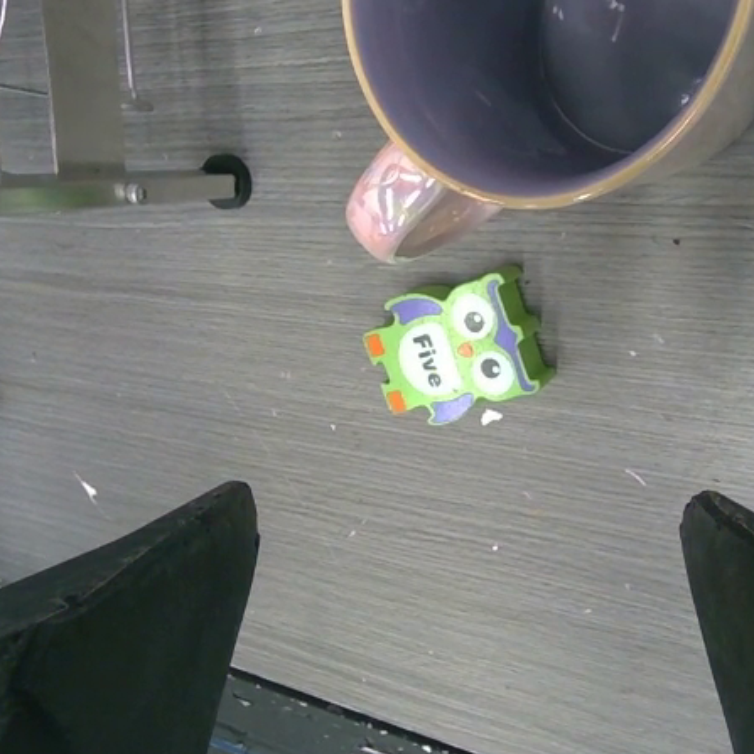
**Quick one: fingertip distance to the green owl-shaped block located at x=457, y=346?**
143 mm

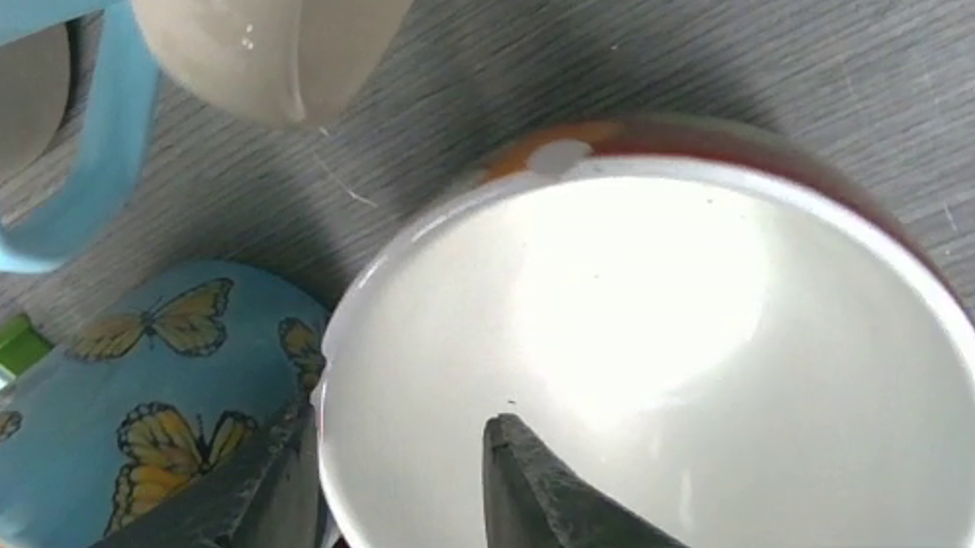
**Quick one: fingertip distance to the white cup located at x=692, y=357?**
84 mm

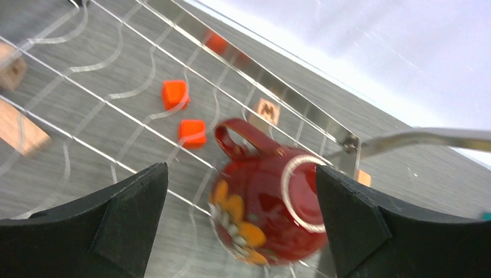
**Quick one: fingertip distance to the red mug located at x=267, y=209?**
43 mm

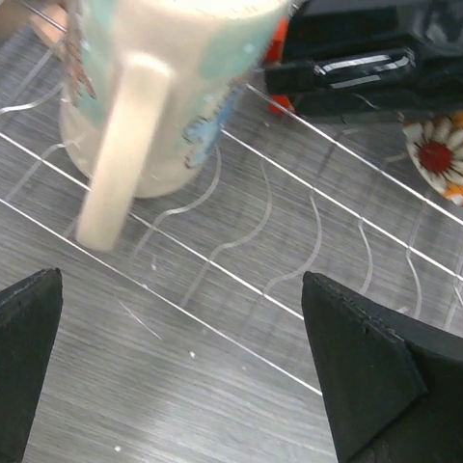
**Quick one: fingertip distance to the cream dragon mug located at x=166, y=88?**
69 mm

